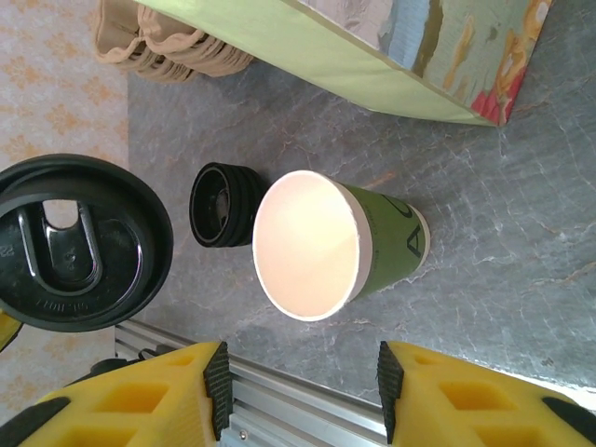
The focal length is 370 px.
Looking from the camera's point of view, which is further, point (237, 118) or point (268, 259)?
point (237, 118)

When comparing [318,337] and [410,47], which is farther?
[318,337]

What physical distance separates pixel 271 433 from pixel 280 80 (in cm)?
38.7

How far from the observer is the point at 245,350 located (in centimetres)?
43.5

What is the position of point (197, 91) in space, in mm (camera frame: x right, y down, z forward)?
(-147, -182, 513)

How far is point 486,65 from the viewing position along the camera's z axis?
191 millimetres

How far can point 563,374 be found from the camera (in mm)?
214

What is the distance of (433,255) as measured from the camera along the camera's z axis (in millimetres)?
271

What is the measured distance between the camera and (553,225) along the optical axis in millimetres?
218

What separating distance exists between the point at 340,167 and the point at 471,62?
0.539 feet

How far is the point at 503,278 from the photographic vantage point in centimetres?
23.7

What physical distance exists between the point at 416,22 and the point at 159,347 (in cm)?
58.8

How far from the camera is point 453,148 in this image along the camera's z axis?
0.856 feet

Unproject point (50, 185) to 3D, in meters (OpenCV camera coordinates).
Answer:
(-0.106, -0.015, 0.153)

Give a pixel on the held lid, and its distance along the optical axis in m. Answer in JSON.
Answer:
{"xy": [79, 241], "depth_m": 0.165}

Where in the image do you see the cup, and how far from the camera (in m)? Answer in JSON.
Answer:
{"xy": [391, 247], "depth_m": 0.217}

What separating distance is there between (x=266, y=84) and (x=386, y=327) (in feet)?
0.938

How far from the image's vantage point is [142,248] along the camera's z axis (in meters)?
0.171

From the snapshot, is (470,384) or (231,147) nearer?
(470,384)
